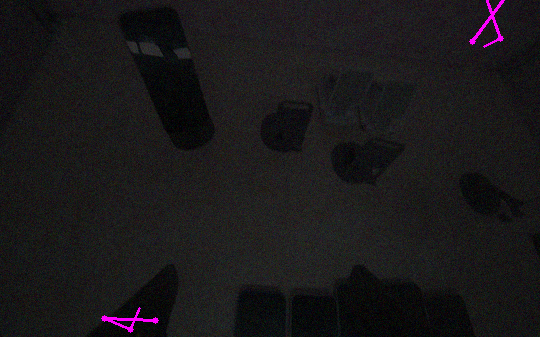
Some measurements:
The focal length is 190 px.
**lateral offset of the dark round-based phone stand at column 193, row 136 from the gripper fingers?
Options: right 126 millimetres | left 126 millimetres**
left 126 millimetres

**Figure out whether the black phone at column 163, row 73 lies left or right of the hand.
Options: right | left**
left

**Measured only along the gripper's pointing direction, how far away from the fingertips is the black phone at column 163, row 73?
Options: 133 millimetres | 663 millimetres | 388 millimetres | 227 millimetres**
227 millimetres

